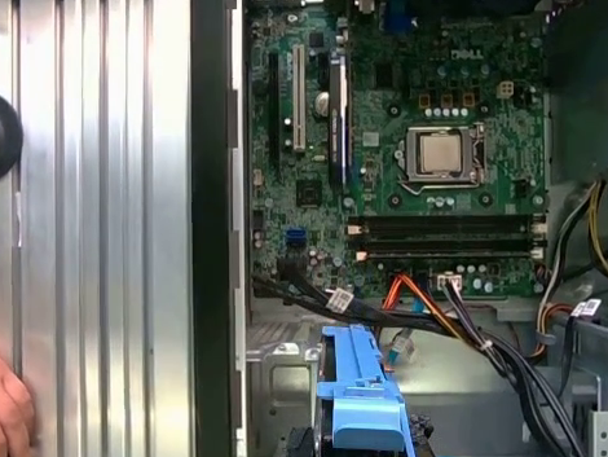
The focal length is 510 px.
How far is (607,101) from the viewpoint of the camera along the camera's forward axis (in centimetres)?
33.2

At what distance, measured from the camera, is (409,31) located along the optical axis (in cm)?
42.6

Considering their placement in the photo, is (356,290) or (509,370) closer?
(509,370)

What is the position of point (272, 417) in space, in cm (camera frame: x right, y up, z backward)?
(-2.7, -16.3, -43.5)

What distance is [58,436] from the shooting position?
455 mm

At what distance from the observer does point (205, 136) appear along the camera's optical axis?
27.6 cm

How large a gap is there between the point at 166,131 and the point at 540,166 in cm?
32.0

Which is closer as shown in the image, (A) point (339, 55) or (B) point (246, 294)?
(A) point (339, 55)

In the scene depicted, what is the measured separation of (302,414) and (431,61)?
318mm

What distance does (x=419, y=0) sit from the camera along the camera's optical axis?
0.361 meters

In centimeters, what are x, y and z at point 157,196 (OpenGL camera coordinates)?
(-12.8, 2.8, -45.5)

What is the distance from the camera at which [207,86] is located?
0.277 meters

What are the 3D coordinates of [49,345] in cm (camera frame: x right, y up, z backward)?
(-22.5, -10.3, -45.7)

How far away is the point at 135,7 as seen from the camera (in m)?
0.463

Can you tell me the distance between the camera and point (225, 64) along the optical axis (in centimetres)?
27.8

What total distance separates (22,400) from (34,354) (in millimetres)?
40

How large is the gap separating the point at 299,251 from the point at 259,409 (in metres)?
0.141

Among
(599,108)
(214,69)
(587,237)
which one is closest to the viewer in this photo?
(214,69)

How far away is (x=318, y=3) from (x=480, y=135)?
0.174m

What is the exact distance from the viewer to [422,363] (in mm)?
434

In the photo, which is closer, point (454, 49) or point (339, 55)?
point (339, 55)

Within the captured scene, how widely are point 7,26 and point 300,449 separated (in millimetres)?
492

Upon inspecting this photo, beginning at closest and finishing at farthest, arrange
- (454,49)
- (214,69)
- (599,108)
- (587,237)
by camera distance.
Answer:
(214,69)
(599,108)
(587,237)
(454,49)
